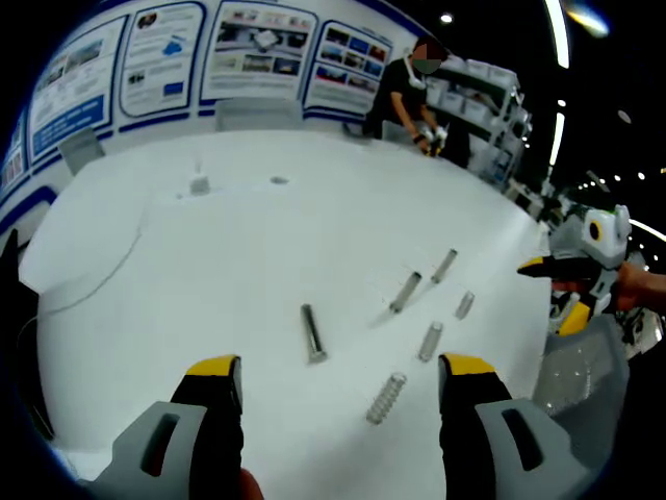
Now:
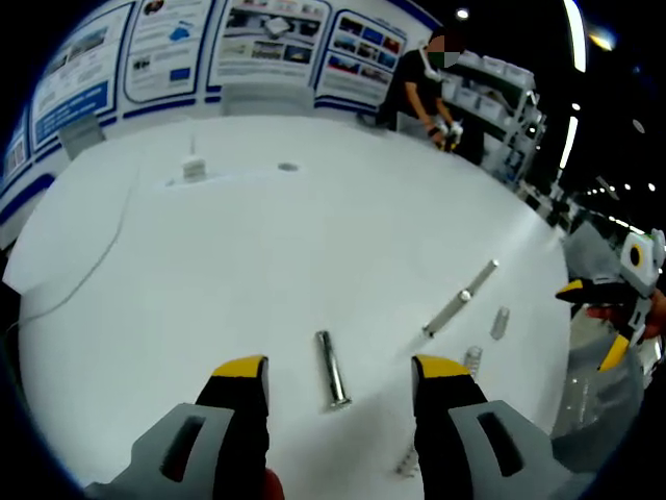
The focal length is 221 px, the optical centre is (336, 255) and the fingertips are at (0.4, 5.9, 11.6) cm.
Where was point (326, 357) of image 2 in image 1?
[308, 324]
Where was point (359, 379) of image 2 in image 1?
[335, 340]
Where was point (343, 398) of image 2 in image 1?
[322, 352]
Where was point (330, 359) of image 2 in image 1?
[312, 324]
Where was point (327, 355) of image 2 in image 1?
[309, 322]
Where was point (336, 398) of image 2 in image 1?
[316, 351]
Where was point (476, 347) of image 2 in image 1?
[438, 321]
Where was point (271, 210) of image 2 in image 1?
[267, 218]
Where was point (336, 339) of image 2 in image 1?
[318, 310]
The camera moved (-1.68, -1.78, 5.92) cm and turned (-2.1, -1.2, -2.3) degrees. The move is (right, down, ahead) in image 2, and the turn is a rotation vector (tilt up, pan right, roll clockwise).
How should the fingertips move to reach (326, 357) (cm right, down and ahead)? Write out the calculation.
In image 1: (308, 324)
Lens distortion: too large to triangulate
Depth ≈ 14.7 cm
Right of the camera ≈ -0.7 cm
Down from the camera ≈ 7.4 cm
Offset = (right, down, depth) − fingertips = (-0.7, 7.4, 14.7) − (0.4, 5.9, 11.6) = (-1.1, 1.5, 3.1) cm
Is that point where the fingertips would close? no
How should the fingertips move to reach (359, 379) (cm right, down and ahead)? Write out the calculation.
In image 1: (335, 340)
Lens distortion: too large to triangulate
Depth ≈ 14.6 cm
Right of the camera ≈ 1.7 cm
Down from the camera ≈ 9.3 cm
Offset = (right, down, depth) − fingertips = (1.7, 9.3, 14.6) − (0.4, 5.9, 11.6) = (1.3, 3.4, 3.0) cm
Is that point where the fingertips would close? no
